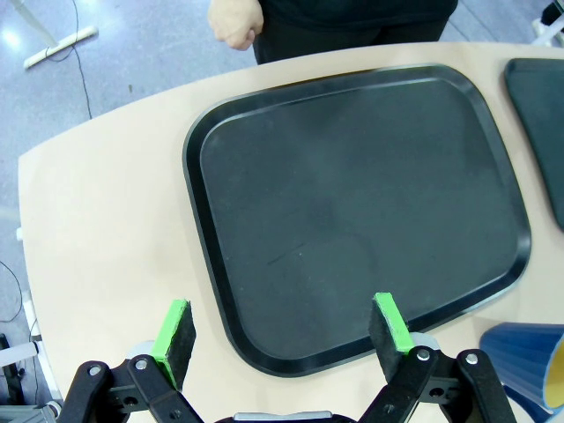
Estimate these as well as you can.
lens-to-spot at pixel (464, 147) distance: 308 millimetres.
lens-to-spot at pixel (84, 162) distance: 291 millimetres.
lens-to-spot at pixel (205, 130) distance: 294 millimetres.
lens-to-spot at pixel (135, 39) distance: 1258 millimetres.
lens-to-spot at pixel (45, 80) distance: 1227 millimetres.
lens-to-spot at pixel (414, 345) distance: 100 millimetres.
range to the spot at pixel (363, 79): 308 millimetres.
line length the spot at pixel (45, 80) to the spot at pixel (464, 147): 1815 millimetres.
